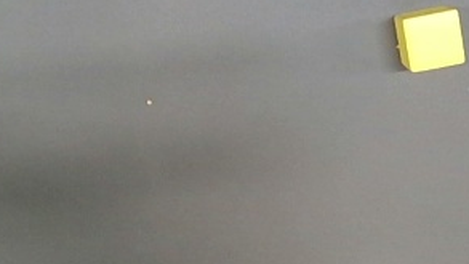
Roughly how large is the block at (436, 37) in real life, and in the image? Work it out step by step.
Actual size ≈ 5.4 cm
Edges: (399, 44), (461, 33)
Size in the image = √((461 − 399)² + (44 − 33)²) = 63 px
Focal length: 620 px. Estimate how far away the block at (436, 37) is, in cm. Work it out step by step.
Distance from the camera = focal length × actual size / size in the image = 620 × 5.4 / 63 = 53.1 cm
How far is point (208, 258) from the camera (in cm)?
62.3
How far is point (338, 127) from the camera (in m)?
0.60
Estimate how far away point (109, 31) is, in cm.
58.8
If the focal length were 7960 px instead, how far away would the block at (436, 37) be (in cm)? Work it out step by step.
Distance from the camera = focal length × actual size / size in the image = 7960 × 5.4 / 63 = 682.3 cm
